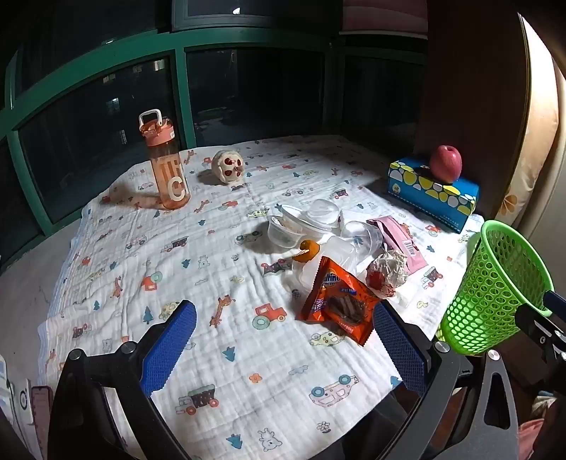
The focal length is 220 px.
<question>Distance from camera: which is greater, the small toy near x=228, y=166 or the orange snack wrapper near x=338, y=303?</question>
<answer>small toy</answer>
<question>How far into the scene is the spot at x=404, y=116, counting from the camera? [inches] Just the number.</question>
<answer>23.6</answer>
<question>Can you tell if the spot at x=457, y=226 is closer to the camera than the spot at x=393, y=253?</question>
<answer>no</answer>
<question>Please report the distance between the lens and the spot at x=445, y=332. [inches] Just the number.</question>
<answer>15.1</answer>
<question>in the picture how much farther away the spot at x=196, y=127 is than the spot at x=420, y=200
[inches] Just the number.</question>
<answer>7.0</answer>
